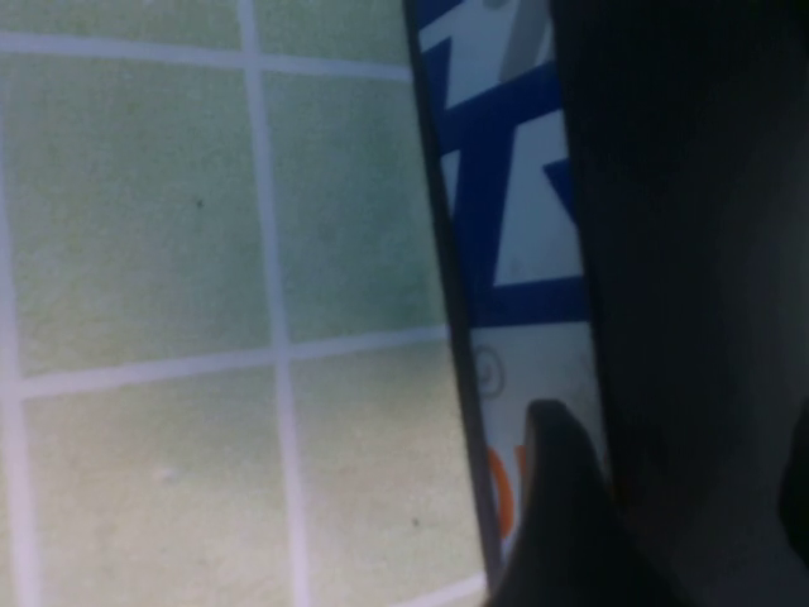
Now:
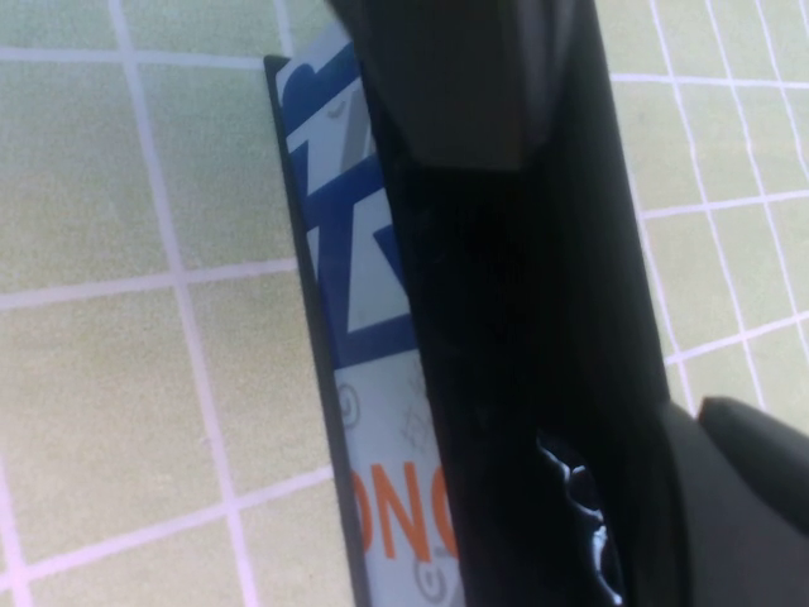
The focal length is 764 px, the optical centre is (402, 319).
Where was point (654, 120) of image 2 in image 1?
out of view
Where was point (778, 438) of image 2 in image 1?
on the gripper
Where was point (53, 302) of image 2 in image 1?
[328, 76]
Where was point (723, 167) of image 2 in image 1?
out of view
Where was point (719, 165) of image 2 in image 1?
out of view
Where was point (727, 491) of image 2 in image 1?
on the gripper
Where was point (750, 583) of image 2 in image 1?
on the gripper
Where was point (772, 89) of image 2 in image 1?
out of view
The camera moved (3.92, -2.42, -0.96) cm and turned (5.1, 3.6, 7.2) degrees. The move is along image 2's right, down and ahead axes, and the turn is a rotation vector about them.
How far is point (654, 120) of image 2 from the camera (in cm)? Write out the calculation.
In image 1: out of view, so can't triangulate
Depth ≈ 29.9 cm
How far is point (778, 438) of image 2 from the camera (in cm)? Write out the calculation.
In image 1: it moves with the camera, so can't triangulate
Depth ≈ 10.0 cm
